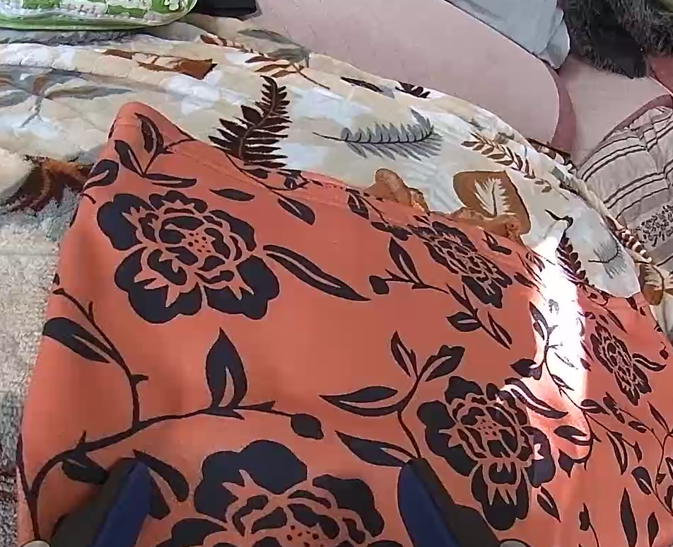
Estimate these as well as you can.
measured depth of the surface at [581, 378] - 0.243 m
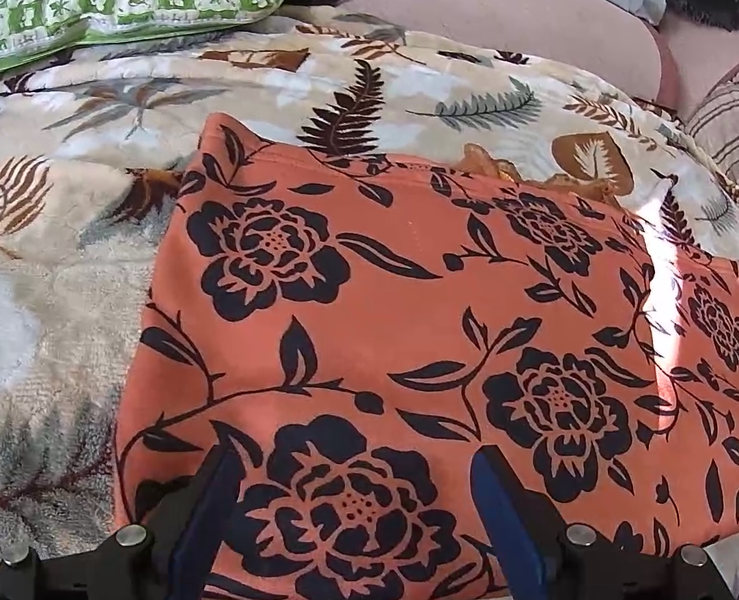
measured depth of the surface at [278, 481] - 0.127 m
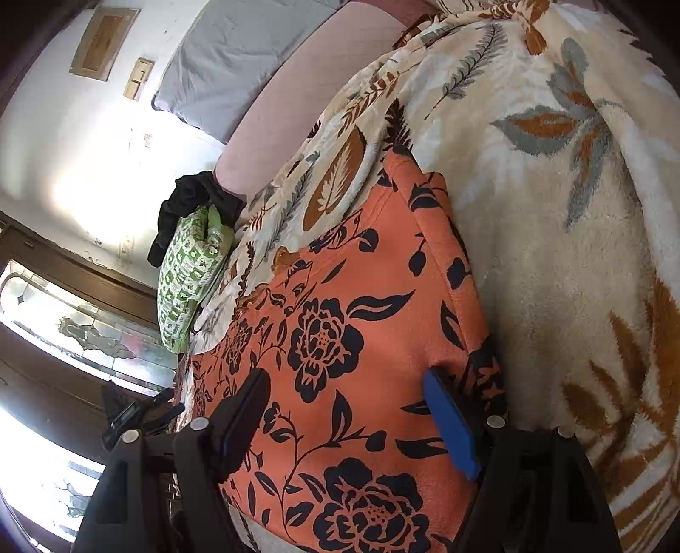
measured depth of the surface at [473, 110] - 0.145 m
